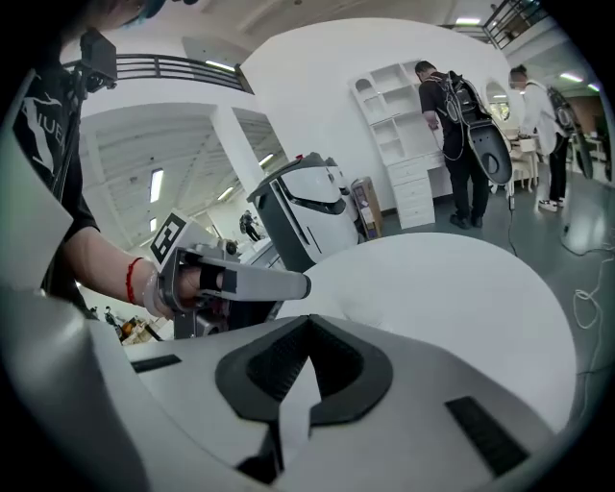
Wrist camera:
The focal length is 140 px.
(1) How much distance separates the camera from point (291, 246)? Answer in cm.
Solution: About 122.4 cm.
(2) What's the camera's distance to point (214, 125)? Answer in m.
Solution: About 1.361 m.
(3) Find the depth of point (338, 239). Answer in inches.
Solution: About 43.6 in.
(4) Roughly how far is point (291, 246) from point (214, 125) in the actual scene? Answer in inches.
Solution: About 74.8 in.
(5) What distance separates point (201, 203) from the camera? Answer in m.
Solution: About 4.713 m.
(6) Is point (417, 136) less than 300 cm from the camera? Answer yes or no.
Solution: Yes.
